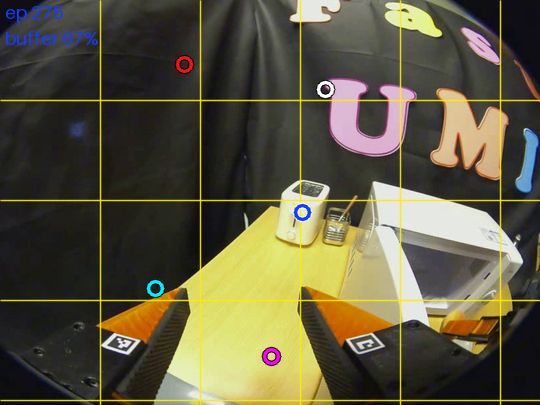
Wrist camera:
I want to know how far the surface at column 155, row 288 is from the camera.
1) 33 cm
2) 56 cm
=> 2) 56 cm
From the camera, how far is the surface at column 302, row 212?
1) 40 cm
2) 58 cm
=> 2) 58 cm
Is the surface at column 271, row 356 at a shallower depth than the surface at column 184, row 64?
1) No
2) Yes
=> 2) Yes
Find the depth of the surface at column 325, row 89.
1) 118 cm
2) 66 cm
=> 2) 66 cm
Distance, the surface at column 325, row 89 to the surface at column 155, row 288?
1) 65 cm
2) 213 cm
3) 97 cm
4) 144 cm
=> 3) 97 cm
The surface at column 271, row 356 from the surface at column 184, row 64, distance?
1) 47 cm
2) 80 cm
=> 2) 80 cm
